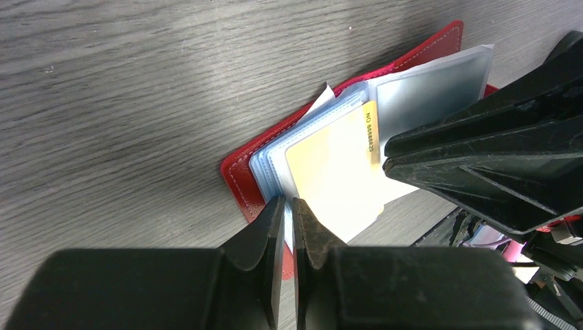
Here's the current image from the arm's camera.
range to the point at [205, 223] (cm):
13.6
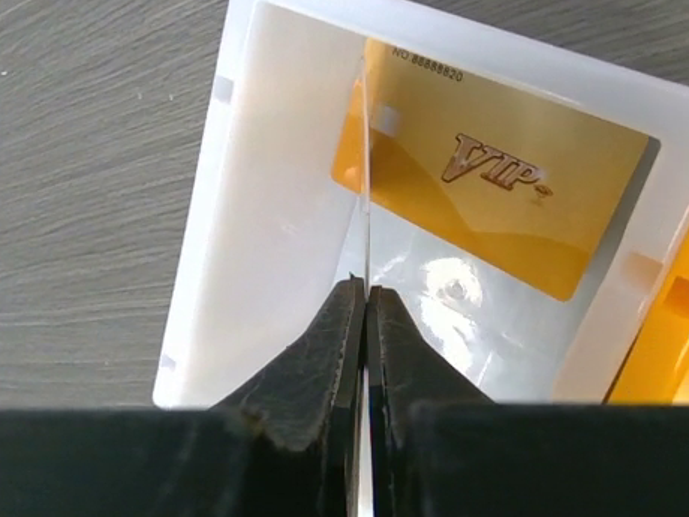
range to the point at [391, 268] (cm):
24.5
